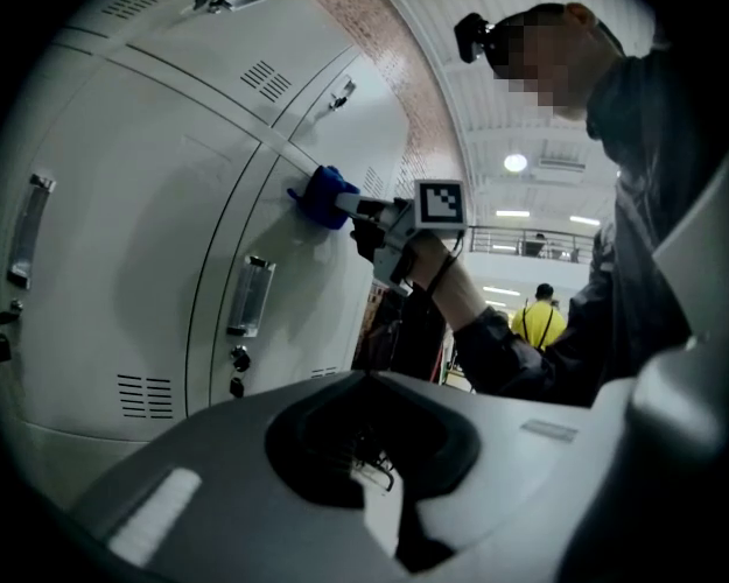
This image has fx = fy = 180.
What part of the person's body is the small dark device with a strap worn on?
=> Head
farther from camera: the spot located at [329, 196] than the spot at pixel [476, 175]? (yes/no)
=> No
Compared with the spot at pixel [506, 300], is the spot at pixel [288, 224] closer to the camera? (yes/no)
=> Yes
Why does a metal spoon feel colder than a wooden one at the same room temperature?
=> Metal conducts heat away from your hand faster than wood does.
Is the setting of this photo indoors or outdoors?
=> Indoors
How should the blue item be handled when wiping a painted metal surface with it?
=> Hold it firmly and wipe with light, even pressure, taking care not to catch it on any protruding hardware.
